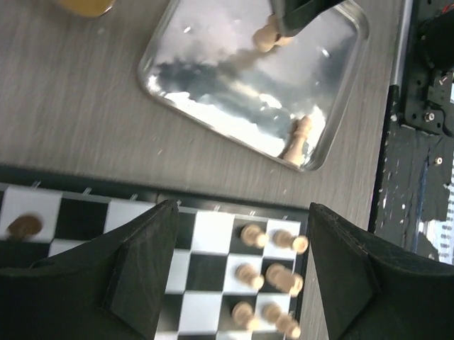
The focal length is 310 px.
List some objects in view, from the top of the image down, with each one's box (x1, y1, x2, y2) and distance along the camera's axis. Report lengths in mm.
silver metal tray: [138, 0, 369, 171], 264 mm
light wooden chess piece: [283, 116, 313, 166], 278 mm
dark brown chess piece: [7, 215, 43, 239], 200 mm
light wooden chess piece: [240, 224, 270, 249], 250 mm
light wooden chess piece: [273, 230, 309, 254], 261 mm
light wooden chess piece: [265, 264, 304, 297], 248 mm
light wooden chess piece: [236, 264, 265, 290], 249 mm
light wooden chess piece: [231, 302, 260, 331], 246 mm
light wooden chess piece: [262, 303, 301, 339], 254 mm

